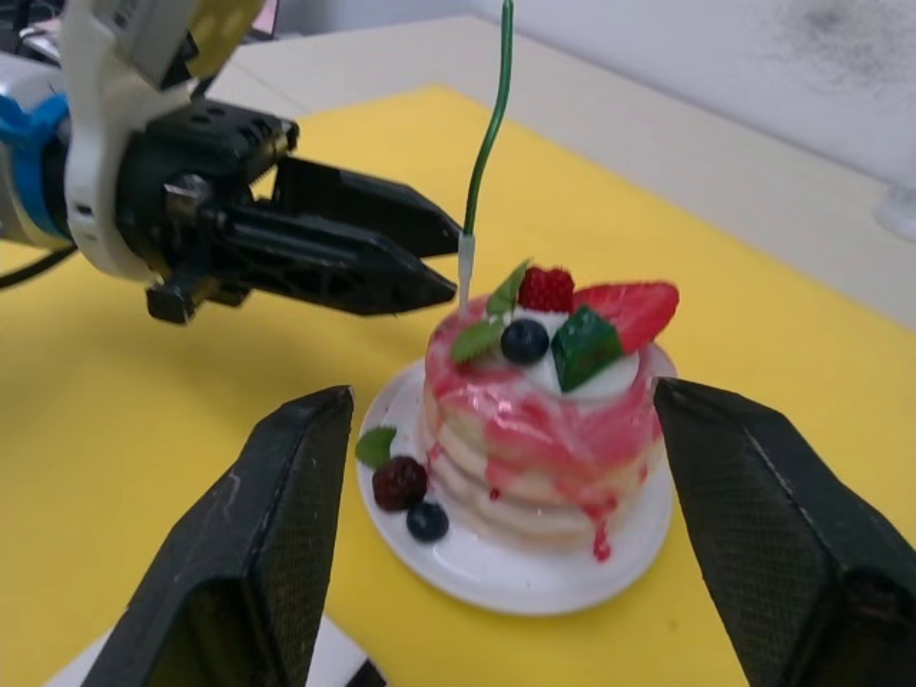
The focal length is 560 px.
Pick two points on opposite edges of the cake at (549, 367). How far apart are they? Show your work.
Actual size ≈ 9.2 cm
Opposite edges: (526, 547), (563, 270)
Size in pixels = sqrt((563 - 526)^2 + (547 - 270)^2) = 279 px
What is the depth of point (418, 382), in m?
0.234
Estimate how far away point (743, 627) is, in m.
0.073
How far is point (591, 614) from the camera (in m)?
0.189
